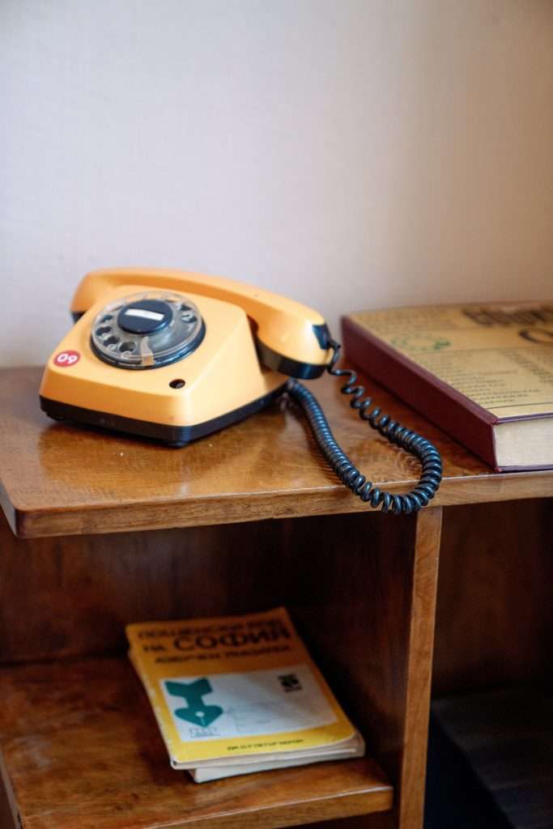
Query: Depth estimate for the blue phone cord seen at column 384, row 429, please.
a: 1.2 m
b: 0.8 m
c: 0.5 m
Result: a
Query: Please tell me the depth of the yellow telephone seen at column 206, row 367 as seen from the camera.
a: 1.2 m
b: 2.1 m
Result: a
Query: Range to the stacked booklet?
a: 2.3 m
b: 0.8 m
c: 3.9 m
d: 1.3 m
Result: d
